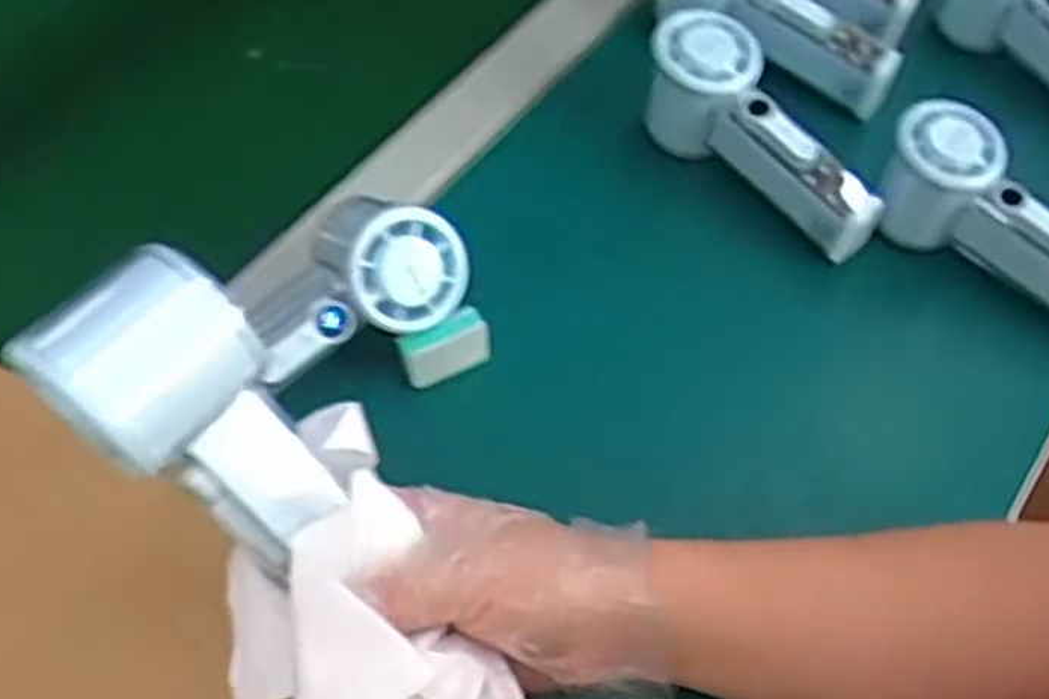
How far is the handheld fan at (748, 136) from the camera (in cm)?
62.7
